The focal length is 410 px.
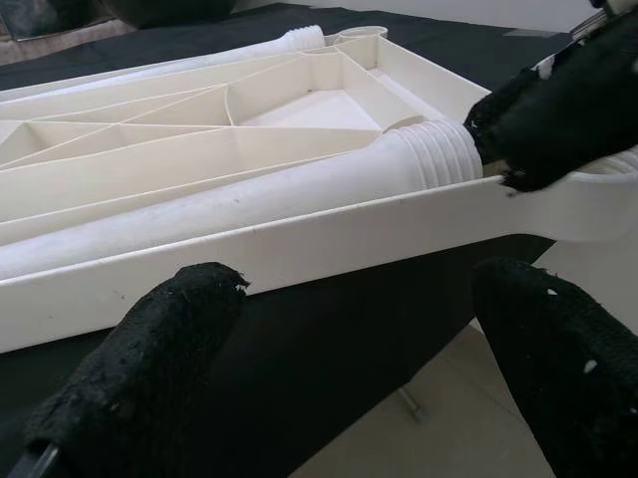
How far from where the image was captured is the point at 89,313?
0.163 m

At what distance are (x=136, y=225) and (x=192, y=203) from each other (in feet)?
0.082

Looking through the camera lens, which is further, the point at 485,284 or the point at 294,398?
the point at 294,398

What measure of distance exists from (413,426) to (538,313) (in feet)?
2.710

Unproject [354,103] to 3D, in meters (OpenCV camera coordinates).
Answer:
(0.028, -0.117, 0.347)

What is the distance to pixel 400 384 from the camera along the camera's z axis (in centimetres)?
22.2

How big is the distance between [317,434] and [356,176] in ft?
0.428

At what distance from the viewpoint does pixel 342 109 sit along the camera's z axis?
0.338m

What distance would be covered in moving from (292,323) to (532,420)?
113 mm

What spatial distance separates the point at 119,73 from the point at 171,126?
0.184 meters

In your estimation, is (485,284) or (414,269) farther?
(414,269)

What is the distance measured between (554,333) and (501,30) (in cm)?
65.6

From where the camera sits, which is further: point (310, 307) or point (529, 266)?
point (310, 307)

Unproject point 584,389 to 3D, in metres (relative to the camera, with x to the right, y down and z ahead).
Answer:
(0.041, 0.023, 0.062)

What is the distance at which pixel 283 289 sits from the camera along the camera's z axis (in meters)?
0.181

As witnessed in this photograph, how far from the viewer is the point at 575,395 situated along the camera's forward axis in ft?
0.211

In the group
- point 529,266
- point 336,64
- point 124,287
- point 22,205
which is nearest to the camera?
point 529,266

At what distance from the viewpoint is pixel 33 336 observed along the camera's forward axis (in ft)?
0.543

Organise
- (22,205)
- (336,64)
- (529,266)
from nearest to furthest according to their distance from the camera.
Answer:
(529,266), (22,205), (336,64)

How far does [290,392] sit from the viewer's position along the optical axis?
0.184 metres

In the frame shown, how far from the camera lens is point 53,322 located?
163 mm

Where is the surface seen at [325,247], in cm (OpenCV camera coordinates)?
(0.2, 0.3, 16.7)

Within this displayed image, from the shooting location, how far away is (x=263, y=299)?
17.8 centimetres
